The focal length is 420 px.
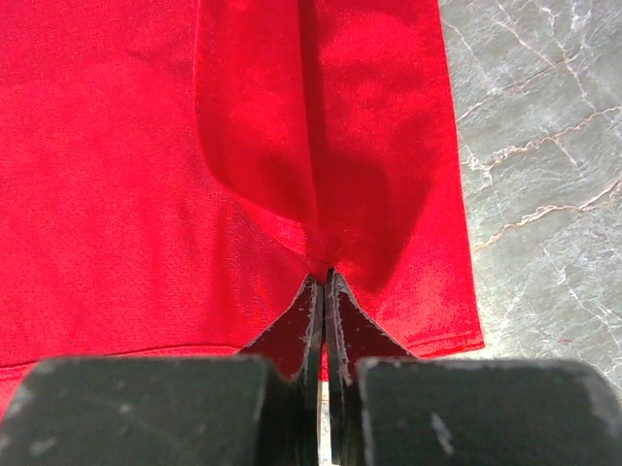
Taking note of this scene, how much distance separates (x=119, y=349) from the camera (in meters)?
0.200

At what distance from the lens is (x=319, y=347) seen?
0.087 m

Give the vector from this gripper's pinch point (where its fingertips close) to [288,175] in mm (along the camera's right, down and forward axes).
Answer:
(-15, -41, 23)

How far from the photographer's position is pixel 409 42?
151mm

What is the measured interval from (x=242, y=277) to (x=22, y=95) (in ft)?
0.392

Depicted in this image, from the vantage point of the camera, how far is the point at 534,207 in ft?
0.521

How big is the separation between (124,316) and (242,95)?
11.4 centimetres

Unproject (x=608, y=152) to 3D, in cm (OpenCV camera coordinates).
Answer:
(11.1, -3.0, 15.0)

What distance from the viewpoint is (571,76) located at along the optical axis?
0.145 metres

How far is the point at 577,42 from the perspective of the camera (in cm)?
14.2

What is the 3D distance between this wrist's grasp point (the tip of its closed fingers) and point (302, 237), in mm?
31

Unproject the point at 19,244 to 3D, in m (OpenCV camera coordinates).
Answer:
(-0.135, 0.005, 0.199)

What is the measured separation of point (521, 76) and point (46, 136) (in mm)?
193

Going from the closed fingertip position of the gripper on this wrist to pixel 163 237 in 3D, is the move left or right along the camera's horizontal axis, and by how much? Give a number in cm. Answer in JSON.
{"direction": "left", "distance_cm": 6.9}

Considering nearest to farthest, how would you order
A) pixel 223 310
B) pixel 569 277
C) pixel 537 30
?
1. pixel 537 30
2. pixel 569 277
3. pixel 223 310

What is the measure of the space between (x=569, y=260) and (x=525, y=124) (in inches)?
2.26

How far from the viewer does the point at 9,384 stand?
0.721 ft

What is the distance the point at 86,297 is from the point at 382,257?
5.42 inches

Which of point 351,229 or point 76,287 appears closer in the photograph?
point 351,229

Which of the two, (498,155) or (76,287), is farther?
(76,287)

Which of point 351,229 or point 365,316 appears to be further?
point 351,229

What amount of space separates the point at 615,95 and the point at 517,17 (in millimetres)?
45

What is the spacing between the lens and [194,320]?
7.56 inches

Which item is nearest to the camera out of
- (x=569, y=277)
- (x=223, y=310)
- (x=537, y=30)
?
(x=537, y=30)

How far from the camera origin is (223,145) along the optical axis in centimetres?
17.5

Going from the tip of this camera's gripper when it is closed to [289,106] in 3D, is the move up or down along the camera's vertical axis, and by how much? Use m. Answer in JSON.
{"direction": "up", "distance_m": 0.067}

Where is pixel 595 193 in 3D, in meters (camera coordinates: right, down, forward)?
(0.108, -0.015, 0.154)
